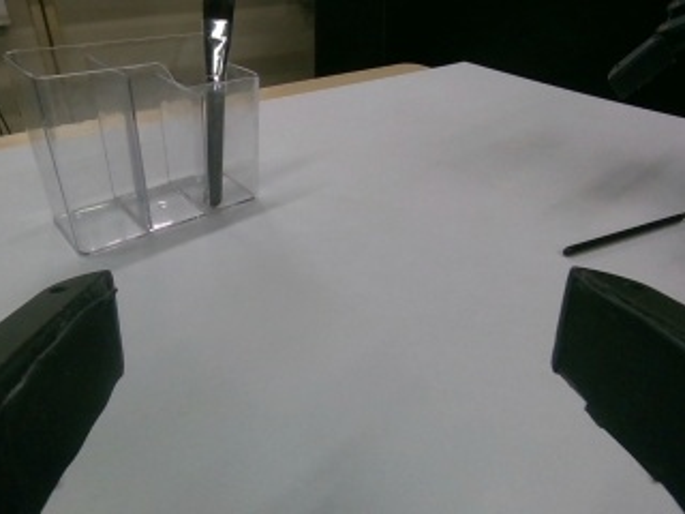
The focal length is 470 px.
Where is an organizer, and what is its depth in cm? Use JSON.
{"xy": [110, 95], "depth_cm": 23.1}
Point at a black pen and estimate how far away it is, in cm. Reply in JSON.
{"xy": [649, 228], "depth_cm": 31.8}
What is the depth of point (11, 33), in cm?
121.6
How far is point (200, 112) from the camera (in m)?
0.268
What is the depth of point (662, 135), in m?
0.471
